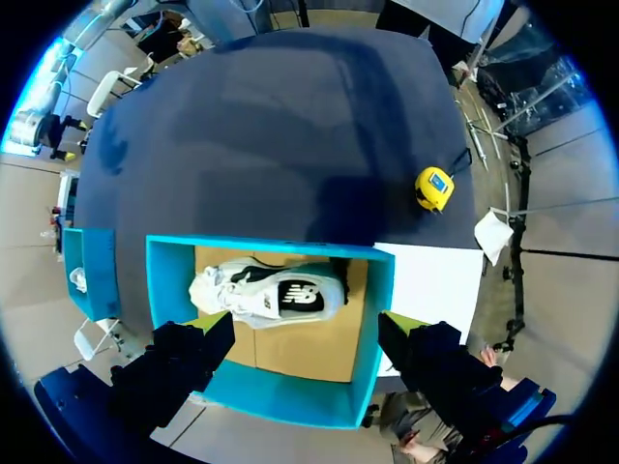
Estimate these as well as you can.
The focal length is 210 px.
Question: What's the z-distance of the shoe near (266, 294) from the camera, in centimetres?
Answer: 27.3 cm

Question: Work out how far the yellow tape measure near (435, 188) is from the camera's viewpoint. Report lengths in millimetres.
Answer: 288 mm

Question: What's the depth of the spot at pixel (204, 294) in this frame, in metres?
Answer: 0.315 m

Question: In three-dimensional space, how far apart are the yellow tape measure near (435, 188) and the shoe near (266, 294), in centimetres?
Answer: 31.6 cm

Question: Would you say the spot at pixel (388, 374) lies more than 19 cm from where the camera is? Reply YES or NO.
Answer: YES

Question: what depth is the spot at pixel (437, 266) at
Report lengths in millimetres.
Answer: 334 mm

